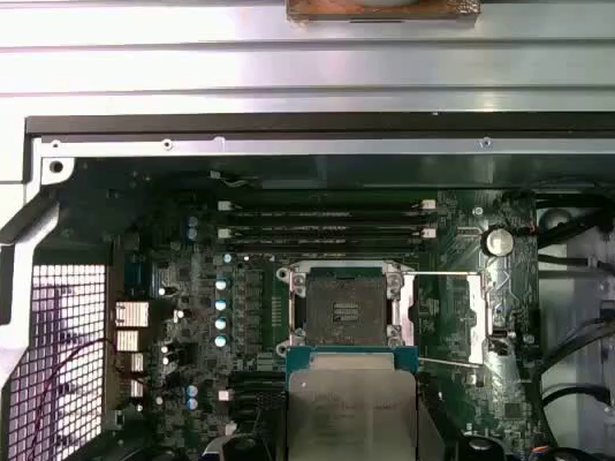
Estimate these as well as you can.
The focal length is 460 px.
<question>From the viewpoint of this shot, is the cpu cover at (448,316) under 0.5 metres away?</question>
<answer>yes</answer>
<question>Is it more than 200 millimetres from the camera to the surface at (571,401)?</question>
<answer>yes</answer>
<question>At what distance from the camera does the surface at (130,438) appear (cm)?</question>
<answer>about 32.1 centimetres</answer>
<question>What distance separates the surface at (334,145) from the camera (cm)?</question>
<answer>about 19.5 centimetres</answer>
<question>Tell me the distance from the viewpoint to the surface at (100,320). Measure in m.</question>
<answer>about 0.306 metres</answer>
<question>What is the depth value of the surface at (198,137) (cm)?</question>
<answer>about 19.9 centimetres</answer>
